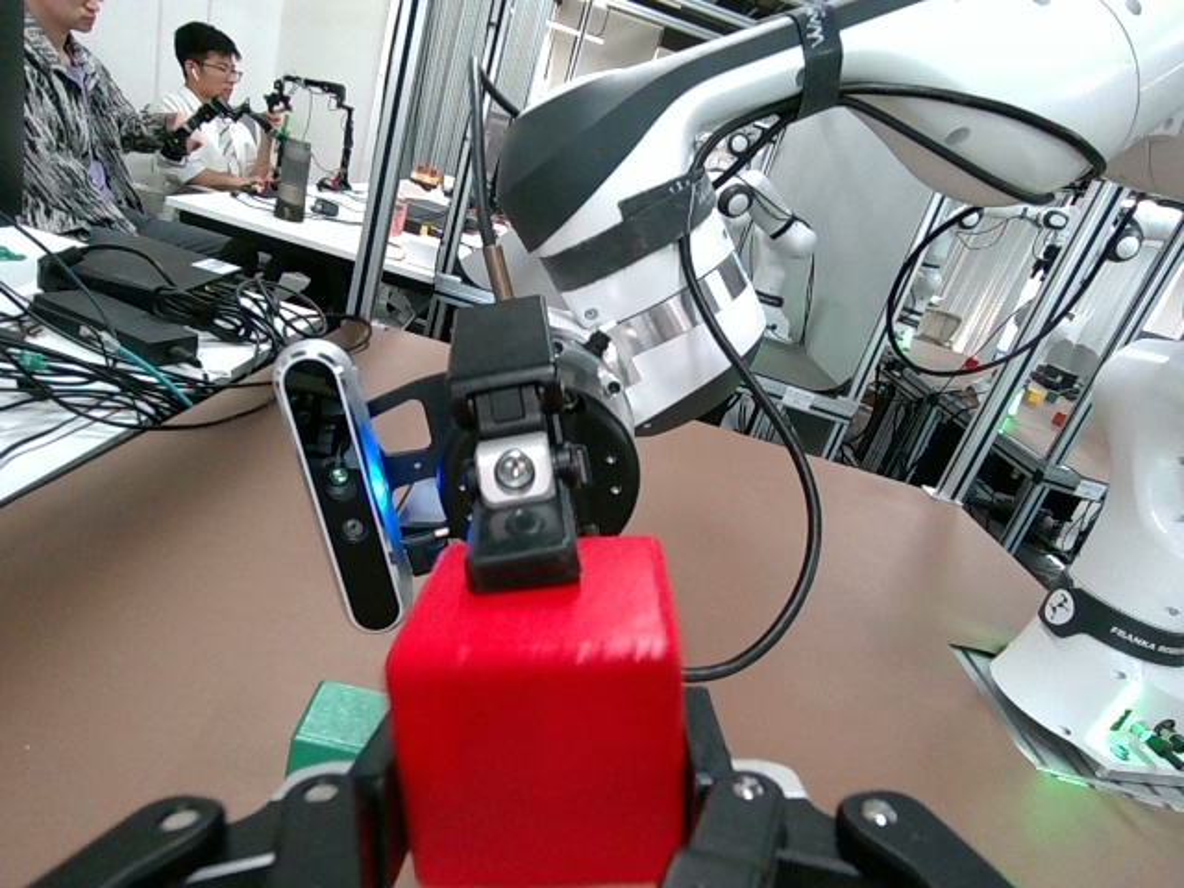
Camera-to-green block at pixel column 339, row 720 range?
42.6 centimeters
